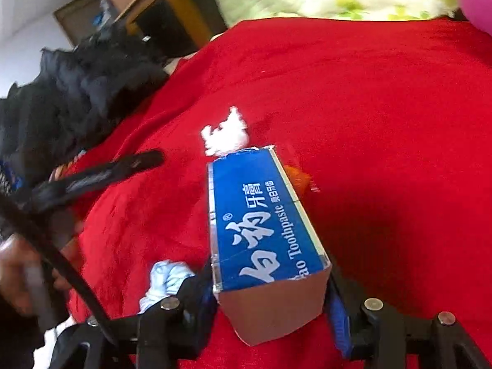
What width must the gripper clear to close on the blue toothpaste box at x=269, y=261 (meters)?
0.043 m

Which of the red cloth at x=454, y=197 and the blue toothpaste box at x=269, y=261 is at the greater distance from the camera?
the red cloth

Give me the direct distance from the blue toothpaste box at x=269, y=261 to the red cloth at x=454, y=197. (Unit: meters)
0.160 m

